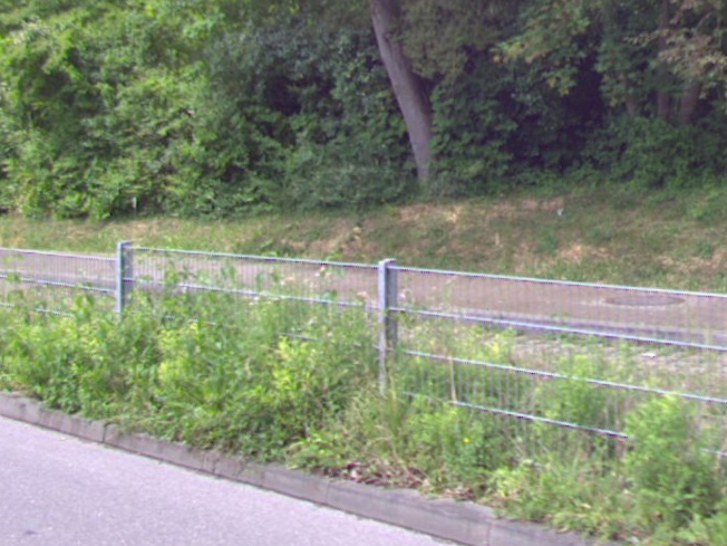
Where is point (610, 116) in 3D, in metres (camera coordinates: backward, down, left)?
(-15.71, -2.18, -3.58)

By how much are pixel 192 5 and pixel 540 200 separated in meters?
8.19

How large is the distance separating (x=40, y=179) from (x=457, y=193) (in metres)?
10.1

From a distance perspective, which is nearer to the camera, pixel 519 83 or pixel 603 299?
pixel 603 299

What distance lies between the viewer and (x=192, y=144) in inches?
784

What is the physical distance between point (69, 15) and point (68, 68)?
149 centimetres

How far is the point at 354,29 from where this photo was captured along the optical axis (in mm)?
17704

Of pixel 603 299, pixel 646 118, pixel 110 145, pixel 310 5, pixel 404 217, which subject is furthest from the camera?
pixel 310 5

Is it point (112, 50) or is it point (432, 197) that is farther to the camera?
point (112, 50)

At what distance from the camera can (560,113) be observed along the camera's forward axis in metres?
15.5

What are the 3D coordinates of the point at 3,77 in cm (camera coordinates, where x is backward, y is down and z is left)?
(-2310, -383, 710)

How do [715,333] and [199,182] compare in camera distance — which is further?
[199,182]

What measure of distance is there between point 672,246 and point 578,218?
1.93 metres

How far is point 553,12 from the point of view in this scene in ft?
46.4

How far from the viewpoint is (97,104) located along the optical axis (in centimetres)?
2162

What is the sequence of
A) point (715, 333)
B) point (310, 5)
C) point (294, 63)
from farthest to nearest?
point (310, 5)
point (294, 63)
point (715, 333)

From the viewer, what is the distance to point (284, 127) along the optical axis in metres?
19.1

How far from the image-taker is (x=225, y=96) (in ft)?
63.3

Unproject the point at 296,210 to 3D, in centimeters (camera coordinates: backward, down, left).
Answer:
(-1855, -101, 106)

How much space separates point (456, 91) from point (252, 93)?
15.4ft

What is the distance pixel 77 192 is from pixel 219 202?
4.12m

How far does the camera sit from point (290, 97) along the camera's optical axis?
20.5 m

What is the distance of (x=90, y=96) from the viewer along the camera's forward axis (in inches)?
850
